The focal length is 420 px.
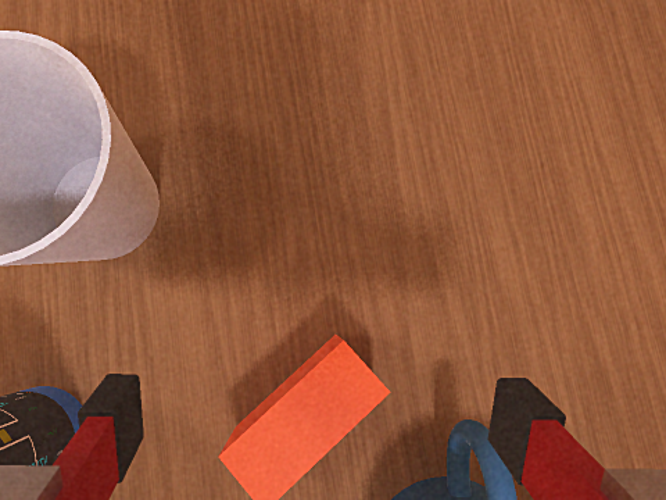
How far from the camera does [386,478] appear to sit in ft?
0.702

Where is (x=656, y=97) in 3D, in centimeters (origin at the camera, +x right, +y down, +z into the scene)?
(17.9, -8.5, 25.3)

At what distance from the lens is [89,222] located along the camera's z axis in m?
0.144

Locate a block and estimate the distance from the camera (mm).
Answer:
(301, 421), 172 mm

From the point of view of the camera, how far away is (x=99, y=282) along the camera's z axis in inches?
8.53

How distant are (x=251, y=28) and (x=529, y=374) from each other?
0.244 m

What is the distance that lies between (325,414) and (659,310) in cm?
18.7

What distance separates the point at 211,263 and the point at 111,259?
55 mm

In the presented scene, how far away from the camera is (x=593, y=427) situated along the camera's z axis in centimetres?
22.5

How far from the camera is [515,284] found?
233 mm

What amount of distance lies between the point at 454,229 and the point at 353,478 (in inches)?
5.46

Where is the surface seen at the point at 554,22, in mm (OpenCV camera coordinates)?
(127, -131, 256)

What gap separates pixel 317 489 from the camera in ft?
0.691

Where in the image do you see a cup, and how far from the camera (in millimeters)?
[7, 159], 185 millimeters

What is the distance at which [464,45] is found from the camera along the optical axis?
0.822ft

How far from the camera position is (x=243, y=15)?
0.801ft
